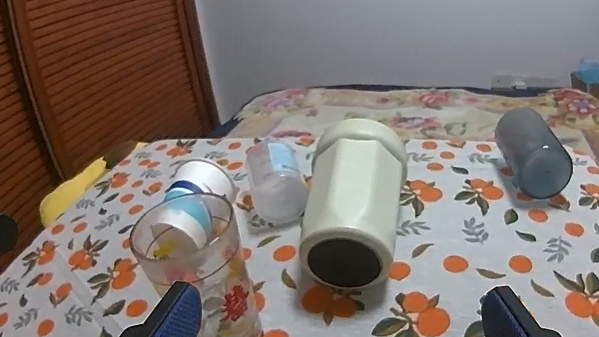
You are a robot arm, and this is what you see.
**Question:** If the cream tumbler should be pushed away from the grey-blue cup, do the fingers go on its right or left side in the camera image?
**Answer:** right

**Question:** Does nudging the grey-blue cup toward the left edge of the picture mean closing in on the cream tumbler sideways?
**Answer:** yes

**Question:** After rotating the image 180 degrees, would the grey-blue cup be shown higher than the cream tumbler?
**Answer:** no

